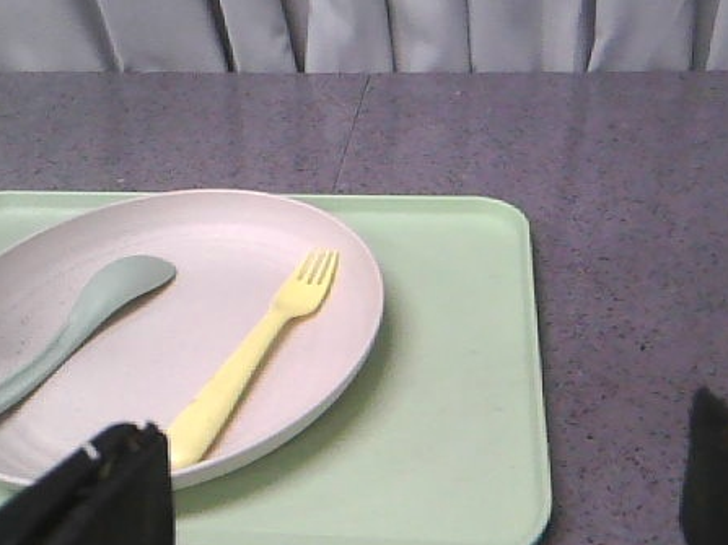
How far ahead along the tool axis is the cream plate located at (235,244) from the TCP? Close to 35.9 centimeters.
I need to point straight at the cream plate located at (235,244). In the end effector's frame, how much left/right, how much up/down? In the gripper frame, pointing the fingers straight at the cream plate located at (235,244) calls for a shift of 10.9 centimeters to the left and 9.4 centimeters down.
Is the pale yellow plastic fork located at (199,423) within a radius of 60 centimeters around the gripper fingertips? yes
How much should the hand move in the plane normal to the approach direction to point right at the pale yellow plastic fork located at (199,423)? Shift 9.8 centimeters to the left and 13.0 centimeters down.
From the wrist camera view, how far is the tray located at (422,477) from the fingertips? Around 24.2 centimeters to the tray located at (422,477).
